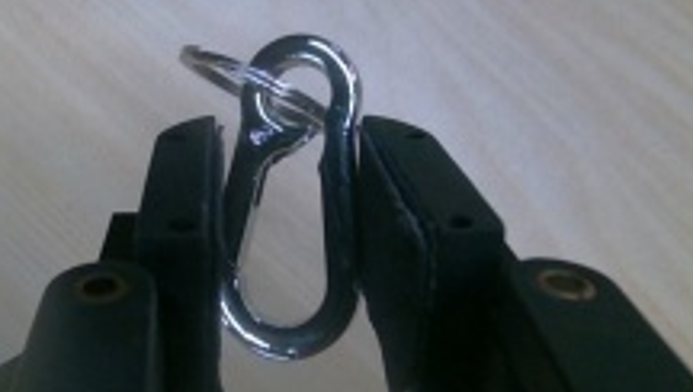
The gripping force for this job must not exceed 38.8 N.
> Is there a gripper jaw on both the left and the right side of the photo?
Yes, one on each side.
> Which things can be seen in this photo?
A shiny metal carabiner with a split ring, two gripper jaws, and a pale surface with a wood-like grain are in view.
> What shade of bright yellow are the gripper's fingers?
The gripper's fingers aren't yellow; they are dark, nearly black.
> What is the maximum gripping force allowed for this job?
38.8 N
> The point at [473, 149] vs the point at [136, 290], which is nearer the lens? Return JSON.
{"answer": "point at [136, 290]"}
